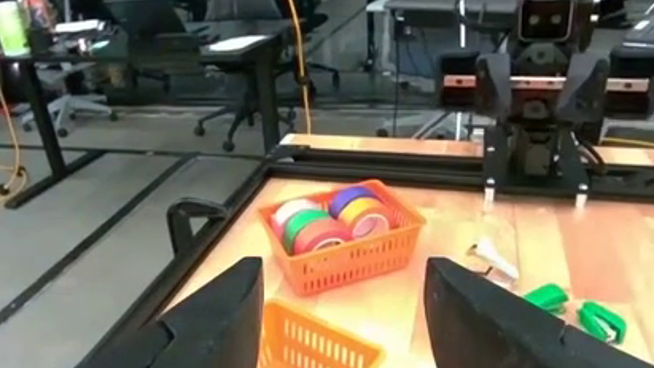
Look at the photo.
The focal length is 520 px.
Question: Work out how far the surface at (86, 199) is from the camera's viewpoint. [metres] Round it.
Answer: Approx. 2.60m

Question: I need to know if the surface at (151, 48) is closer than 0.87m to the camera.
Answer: No

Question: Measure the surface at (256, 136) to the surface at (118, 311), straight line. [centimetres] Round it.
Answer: Approx. 171cm

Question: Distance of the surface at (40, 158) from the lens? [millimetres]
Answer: Approx. 3140mm

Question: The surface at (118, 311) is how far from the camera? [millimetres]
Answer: Approx. 1783mm

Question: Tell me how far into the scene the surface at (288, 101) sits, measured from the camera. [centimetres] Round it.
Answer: Approx. 345cm

